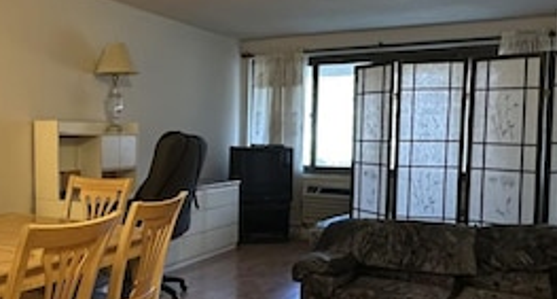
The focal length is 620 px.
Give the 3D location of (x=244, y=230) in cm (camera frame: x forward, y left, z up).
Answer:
(677, 39, -87)

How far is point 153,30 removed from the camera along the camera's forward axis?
570cm

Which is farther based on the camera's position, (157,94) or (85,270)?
(157,94)

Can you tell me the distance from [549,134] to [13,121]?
333 centimetres

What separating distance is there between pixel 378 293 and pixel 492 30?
3.83m

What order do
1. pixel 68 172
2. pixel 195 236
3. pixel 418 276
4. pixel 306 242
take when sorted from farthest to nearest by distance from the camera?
pixel 306 242
pixel 195 236
pixel 68 172
pixel 418 276

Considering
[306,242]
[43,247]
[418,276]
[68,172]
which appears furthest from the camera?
[306,242]

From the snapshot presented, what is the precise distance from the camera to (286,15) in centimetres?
599

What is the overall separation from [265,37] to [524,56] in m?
3.51

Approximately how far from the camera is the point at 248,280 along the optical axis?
16.7 ft

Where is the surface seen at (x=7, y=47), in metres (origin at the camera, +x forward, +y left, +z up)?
(3.94, 1.81, 0.69)

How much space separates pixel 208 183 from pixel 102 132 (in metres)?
2.09

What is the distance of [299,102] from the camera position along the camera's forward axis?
716cm

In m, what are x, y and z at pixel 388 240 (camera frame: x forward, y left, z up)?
(3.84, -0.60, -0.53)

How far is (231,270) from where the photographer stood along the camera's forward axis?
542cm

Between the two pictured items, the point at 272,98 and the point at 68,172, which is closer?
the point at 68,172

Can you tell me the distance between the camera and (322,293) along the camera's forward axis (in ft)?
11.6

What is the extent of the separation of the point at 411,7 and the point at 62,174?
10.7ft

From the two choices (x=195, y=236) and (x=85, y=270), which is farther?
(x=195, y=236)

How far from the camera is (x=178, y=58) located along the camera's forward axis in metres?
6.14

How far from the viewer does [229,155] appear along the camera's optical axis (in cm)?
713

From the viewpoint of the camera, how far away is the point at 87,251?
1.96 metres

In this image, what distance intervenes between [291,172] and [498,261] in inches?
136
